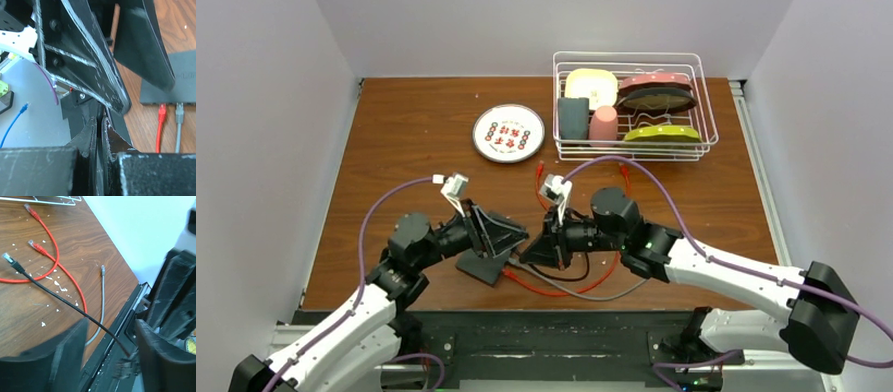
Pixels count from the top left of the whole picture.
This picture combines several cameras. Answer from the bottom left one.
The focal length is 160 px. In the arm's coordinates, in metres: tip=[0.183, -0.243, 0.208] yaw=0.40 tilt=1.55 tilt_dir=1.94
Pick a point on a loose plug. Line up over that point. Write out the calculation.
Loose plug: pixel (7, 258)
Going straight down, the gripper lands at: (22, 365)
Offset right in the picture ~ -0.096 m
Offset up in the picture ~ 0.170 m
Picture right, in the arm's axes = (cos(yaw), sin(yaw)) = (cos(0.40), sin(0.40)) = (0.921, 0.389)
Picture up, in the arm's axes = (-sin(yaw), cos(yaw)) = (-0.389, 0.921)
Move = offset right * picture right + offset up * picture up = -0.096 * (0.921, 0.389) + 0.170 * (-0.389, 0.921) = (-0.155, 0.119) m
New position = tip + move = (0.183, -0.243) + (-0.155, 0.119) = (0.028, -0.124) m
Distance to move = sqrt((-0.155)**2 + 0.119**2) = 0.195 m
Lined up before the move (within 0.02 m)? 0.195 >= 0.02, so no
